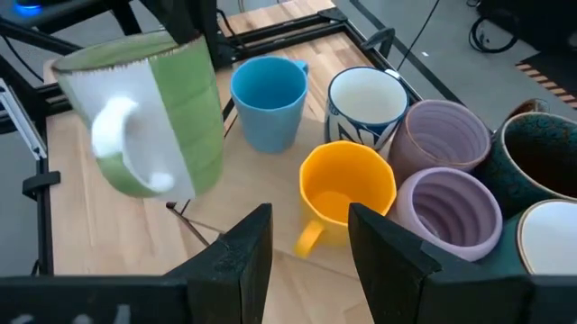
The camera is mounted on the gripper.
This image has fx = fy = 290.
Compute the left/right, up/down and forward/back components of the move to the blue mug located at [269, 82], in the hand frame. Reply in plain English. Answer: Should be 3.3 centimeters left, 2.2 centimeters up and 29.3 centimeters forward.
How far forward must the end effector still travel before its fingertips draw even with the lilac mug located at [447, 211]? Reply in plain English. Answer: That'd be 15.9 centimeters.
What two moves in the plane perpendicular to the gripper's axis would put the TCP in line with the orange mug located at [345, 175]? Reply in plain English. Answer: The in-plane displacement from the gripper axis to the orange mug located at [345, 175] amounts to 5.5 centimeters right and 7.0 centimeters down.
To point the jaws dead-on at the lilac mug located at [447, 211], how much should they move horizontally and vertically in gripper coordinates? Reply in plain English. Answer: The in-plane displacement from the gripper axis to the lilac mug located at [447, 211] amounts to 15.0 centimeters right and 9.0 centimeters down.
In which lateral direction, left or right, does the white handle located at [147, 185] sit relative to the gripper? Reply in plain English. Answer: Left, I think.
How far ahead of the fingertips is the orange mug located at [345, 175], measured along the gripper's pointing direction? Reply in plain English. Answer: Looks like 20.3 centimeters.
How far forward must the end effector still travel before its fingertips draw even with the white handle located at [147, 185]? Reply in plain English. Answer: Around 5.1 centimeters forward.
